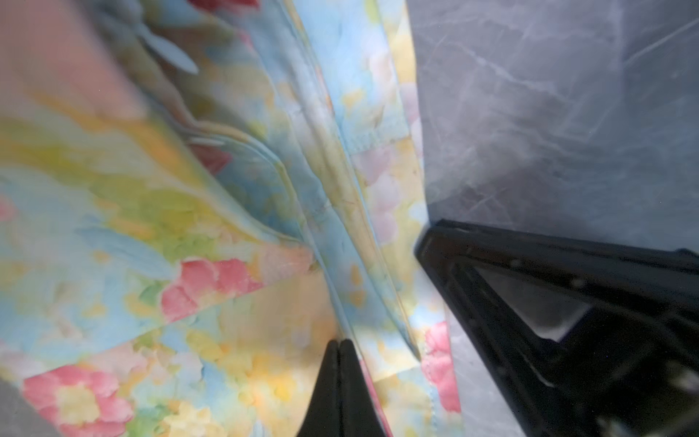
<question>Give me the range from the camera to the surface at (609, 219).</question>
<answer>The surface at (609, 219) lies at roughly 0.110 m from the camera.</answer>
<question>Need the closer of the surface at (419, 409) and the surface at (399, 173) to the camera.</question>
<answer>Weighing the surface at (419, 409) against the surface at (399, 173) for camera distance, the nearer is the surface at (399, 173).</answer>
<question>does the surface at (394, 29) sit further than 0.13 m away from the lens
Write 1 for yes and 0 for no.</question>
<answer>0</answer>
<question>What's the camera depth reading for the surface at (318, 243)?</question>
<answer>The surface at (318, 243) is at a depth of 0.106 m.</answer>
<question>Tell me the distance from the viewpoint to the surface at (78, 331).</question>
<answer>By my estimate, the surface at (78, 331) is 0.098 m from the camera.</answer>
